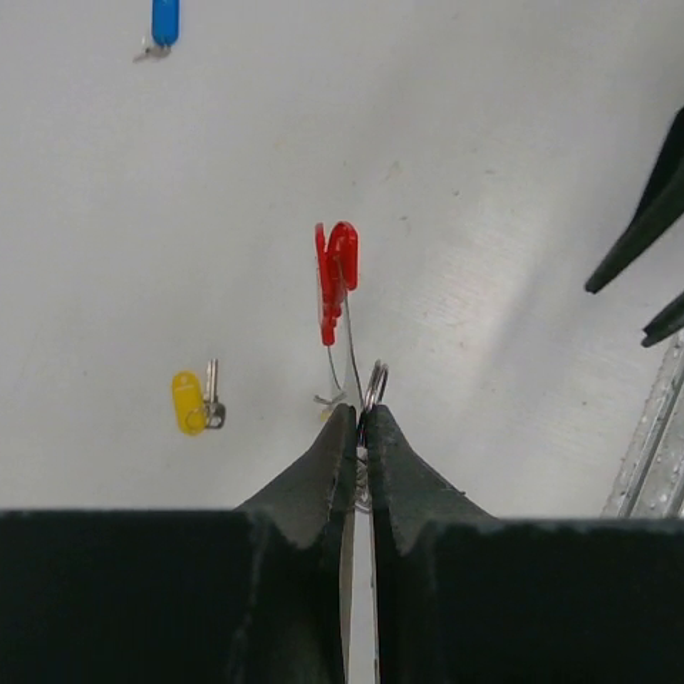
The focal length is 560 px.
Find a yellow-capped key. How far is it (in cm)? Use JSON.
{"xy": [187, 388], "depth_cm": 42.2}
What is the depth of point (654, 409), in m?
0.397
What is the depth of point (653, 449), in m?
0.395
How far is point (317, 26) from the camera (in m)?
0.436
